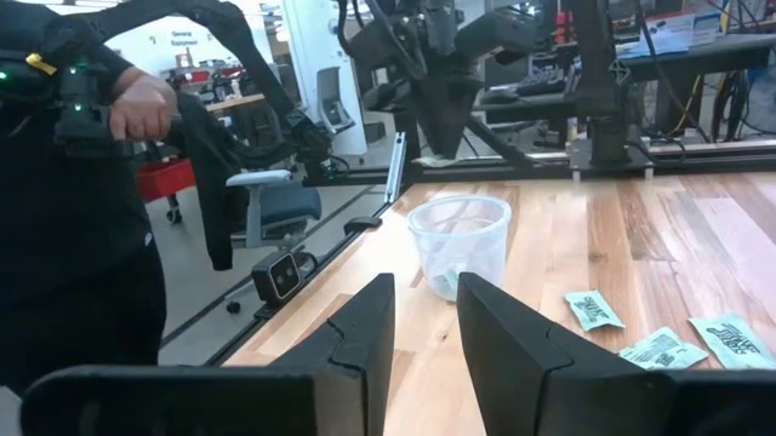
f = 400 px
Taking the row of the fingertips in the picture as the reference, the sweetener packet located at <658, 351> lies below it.
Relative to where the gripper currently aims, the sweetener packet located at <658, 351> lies 191 mm to the right and 139 mm down.
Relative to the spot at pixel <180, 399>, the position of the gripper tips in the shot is higher.
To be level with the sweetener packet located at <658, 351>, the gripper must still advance 142 mm.
